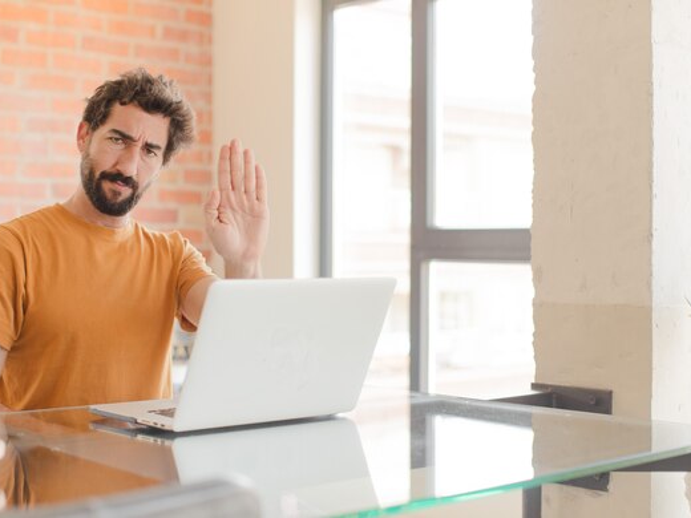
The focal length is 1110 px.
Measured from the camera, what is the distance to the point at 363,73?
164 inches

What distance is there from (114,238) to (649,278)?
1344 mm

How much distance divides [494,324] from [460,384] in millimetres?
253

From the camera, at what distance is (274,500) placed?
1.18 meters

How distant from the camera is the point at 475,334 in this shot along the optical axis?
3.88 metres

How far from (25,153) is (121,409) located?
2.32 m

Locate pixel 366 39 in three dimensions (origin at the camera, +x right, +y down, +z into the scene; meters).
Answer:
(0.08, -0.82, 4.14)

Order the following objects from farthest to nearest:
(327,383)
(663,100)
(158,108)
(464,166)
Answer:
(464,166) → (158,108) → (663,100) → (327,383)

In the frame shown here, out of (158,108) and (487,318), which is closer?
(158,108)

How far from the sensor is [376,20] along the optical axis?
13.5 ft

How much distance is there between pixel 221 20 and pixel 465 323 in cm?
157

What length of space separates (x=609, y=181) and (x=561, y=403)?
503 mm

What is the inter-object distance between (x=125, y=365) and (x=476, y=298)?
4.74 ft

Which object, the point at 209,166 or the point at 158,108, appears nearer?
the point at 158,108

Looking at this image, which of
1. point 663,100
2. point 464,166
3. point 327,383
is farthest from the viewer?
point 464,166

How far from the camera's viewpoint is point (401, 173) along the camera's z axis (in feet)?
13.3

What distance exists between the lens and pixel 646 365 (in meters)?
2.31

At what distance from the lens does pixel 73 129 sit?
4014 mm

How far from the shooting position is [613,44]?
7.83ft

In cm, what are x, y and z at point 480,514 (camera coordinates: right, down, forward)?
(41, 77, 334)

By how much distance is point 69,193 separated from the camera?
13.1ft

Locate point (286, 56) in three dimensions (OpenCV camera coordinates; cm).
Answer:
(-22, -76, 413)

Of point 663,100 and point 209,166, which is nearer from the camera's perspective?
point 663,100
